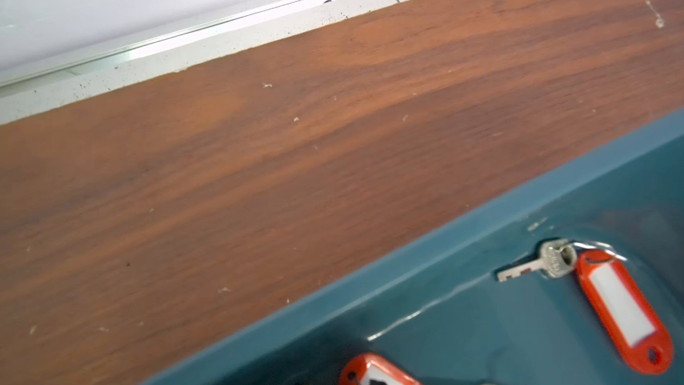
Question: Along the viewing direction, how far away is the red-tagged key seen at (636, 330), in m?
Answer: 0.110 metres

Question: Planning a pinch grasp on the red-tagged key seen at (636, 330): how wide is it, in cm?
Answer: 2.0 centimetres

